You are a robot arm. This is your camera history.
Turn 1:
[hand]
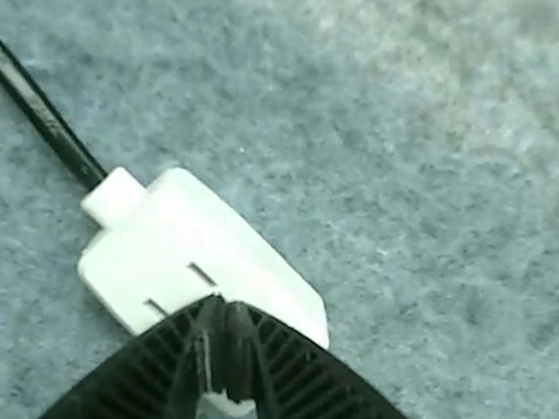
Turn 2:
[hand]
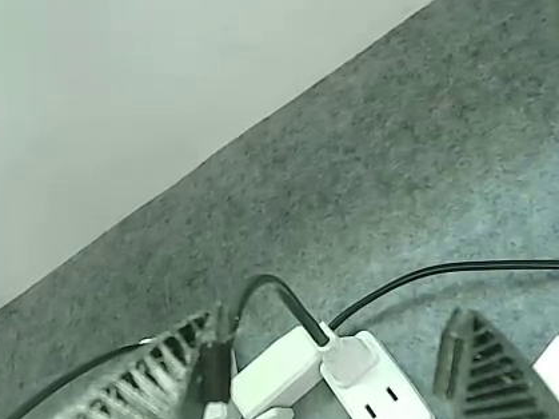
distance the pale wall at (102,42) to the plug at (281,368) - 6.9 inches
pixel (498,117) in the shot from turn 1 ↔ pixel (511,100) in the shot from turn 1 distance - 0.2 inches
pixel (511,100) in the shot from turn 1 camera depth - 6.1 inches
